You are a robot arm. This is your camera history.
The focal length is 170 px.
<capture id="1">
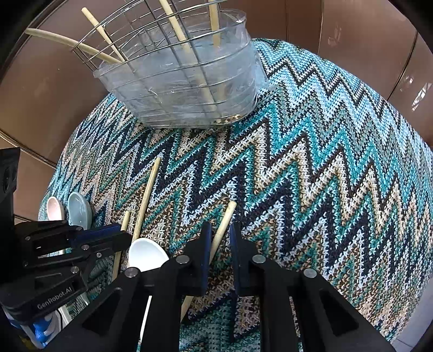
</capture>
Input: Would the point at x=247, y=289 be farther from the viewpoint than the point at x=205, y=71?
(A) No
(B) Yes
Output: (A)
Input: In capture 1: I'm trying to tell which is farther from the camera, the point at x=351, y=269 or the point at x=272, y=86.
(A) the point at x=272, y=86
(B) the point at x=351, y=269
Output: (A)
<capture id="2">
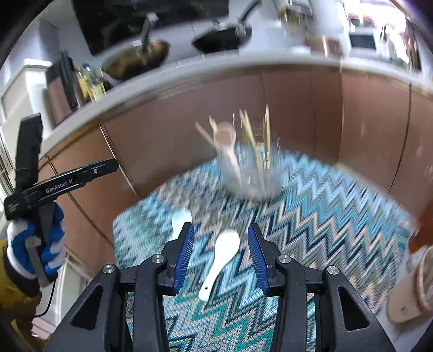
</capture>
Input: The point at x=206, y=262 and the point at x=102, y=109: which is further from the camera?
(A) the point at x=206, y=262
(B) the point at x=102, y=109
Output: (B)
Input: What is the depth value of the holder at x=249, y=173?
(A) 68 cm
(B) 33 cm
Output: (B)
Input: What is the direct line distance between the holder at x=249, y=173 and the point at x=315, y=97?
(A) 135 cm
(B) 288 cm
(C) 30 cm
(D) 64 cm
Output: (D)
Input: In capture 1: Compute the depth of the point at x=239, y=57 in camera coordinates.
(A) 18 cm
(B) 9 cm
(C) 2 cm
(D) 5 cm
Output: (B)
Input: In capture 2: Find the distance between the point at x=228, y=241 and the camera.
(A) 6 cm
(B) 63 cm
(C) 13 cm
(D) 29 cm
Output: (D)
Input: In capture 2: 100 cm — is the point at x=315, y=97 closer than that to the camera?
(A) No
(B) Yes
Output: (B)
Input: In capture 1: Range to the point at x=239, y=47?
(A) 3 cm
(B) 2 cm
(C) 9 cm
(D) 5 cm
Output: (C)
